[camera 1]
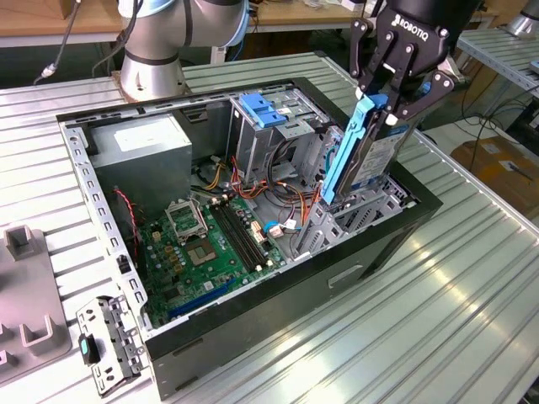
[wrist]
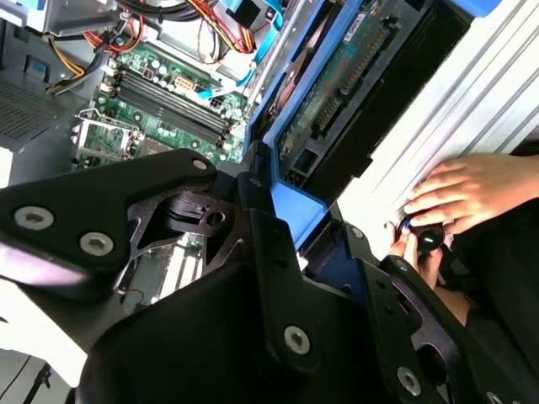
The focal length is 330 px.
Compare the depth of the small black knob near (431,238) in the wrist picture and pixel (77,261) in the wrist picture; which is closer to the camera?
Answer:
Pixel (77,261) in the wrist picture
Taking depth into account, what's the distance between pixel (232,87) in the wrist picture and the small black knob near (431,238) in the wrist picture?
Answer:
34.8 centimetres
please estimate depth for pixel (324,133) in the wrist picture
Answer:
13.1 centimetres
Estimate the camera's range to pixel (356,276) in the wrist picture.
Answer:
10.1 centimetres
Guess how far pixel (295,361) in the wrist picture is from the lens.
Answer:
6.1 centimetres
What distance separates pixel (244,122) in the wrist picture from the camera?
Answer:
41.0 centimetres
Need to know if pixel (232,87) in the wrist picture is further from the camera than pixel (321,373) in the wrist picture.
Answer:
Yep
